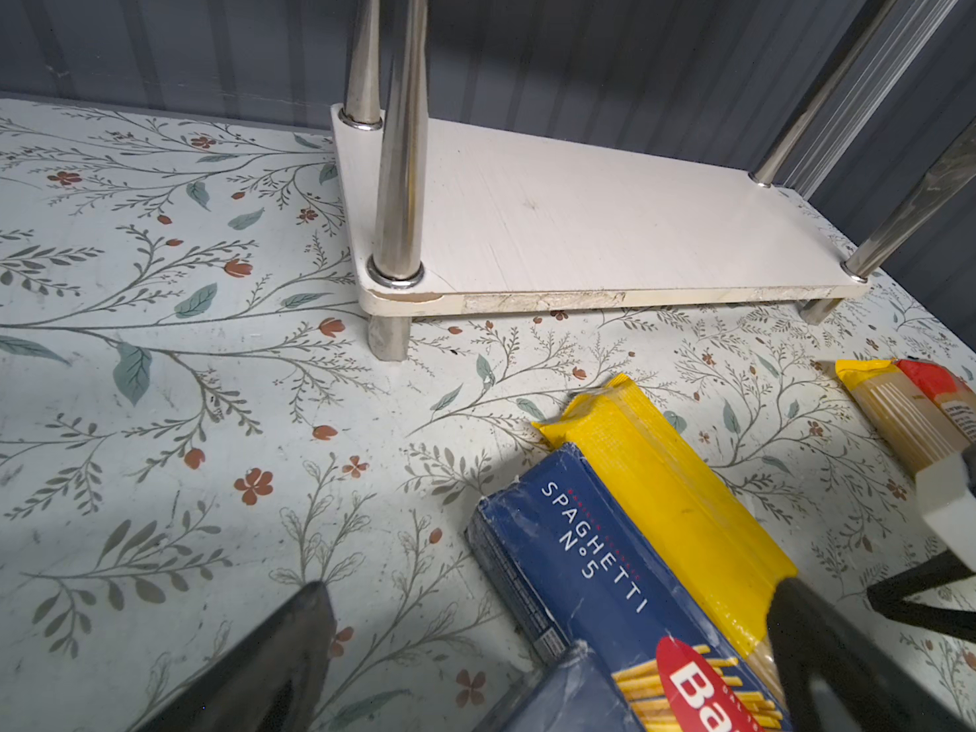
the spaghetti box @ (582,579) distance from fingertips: 116 mm
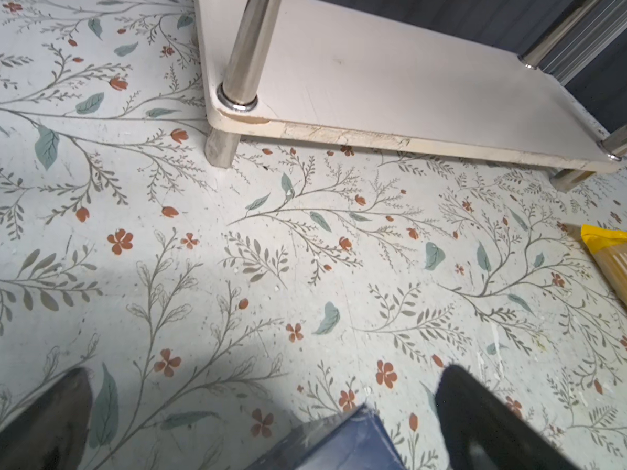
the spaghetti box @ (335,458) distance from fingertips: 66 mm
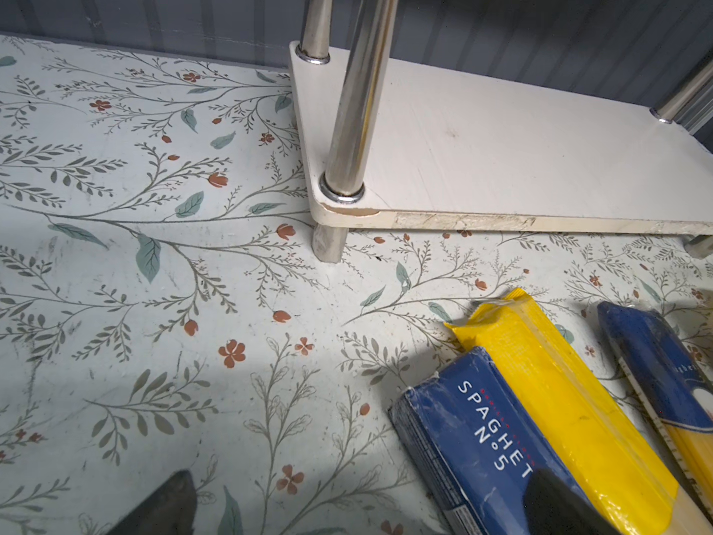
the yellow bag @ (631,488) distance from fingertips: 206 mm
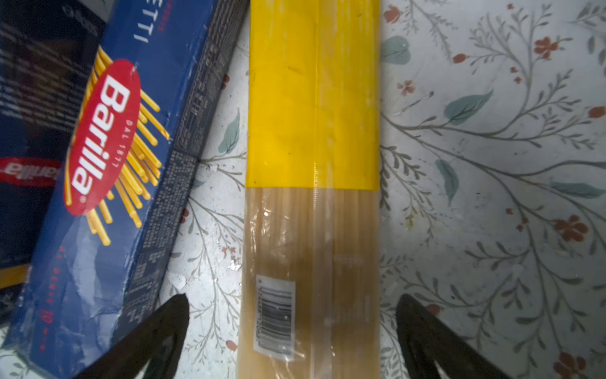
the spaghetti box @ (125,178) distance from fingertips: 109 mm
